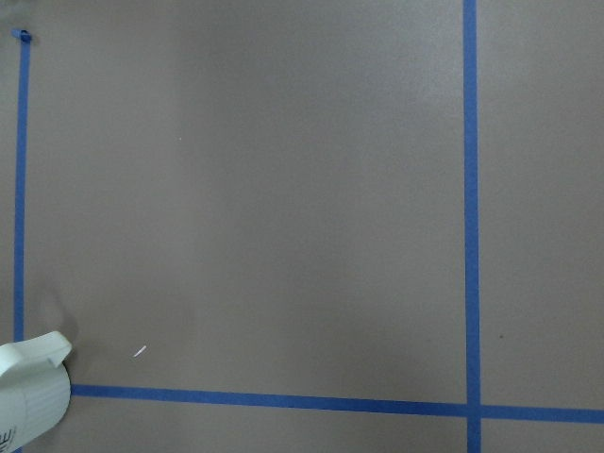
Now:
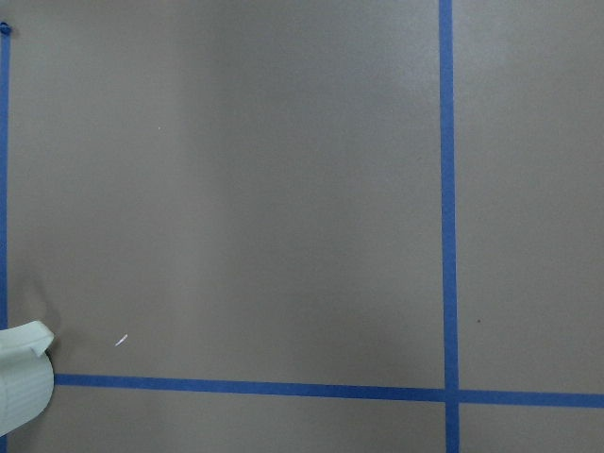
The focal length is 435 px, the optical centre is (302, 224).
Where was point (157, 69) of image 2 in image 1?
[179, 79]
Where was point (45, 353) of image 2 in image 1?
[62, 363]
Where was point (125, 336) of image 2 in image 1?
[144, 347]
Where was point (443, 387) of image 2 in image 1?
[465, 402]
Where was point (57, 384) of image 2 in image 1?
[73, 395]
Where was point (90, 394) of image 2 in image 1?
[106, 405]
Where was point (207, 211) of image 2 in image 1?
[227, 222]
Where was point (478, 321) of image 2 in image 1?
[501, 336]
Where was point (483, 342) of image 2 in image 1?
[505, 357]
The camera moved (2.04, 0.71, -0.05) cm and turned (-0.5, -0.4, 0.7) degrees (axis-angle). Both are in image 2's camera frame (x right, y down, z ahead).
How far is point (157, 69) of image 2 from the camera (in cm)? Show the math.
Same point in image 1: (179, 79)
Lens distortion: small
Without the rotation = (179, 79) rotated by (0.5, 0.4, -0.7) degrees = (180, 77)
Disparity in x = 180 - 157 = 23 px
Pixels from centre = 180 - 302 = -122 px
Depth = (focal length * move right - pixels from centre * move ahead) / disparity = (435 * 2.04 - (-122) * (-0.05)) / 23 = (887.4 - 6.1) / 23 = 881.3 / 23 = 38.3 cm
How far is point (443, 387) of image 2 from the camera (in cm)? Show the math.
Same point in image 1: (465, 402)
Lens distortion: small
Without the rotation = (465, 402) rotated by (0.5, 0.4, -0.7) degrees = (470, 396)
Disparity in x = 470 - 443 = 27 px
Pixels from centre = 470 - 302 = 168 px
Depth = (focal length * move right - pixels from centre * move ahead) / disparity = (435 * 2.04 - 168 * (-0.05)) / 27 = (887.4 - (-8.4)) / 27 = 895.8 / 27 = 33.2 cm
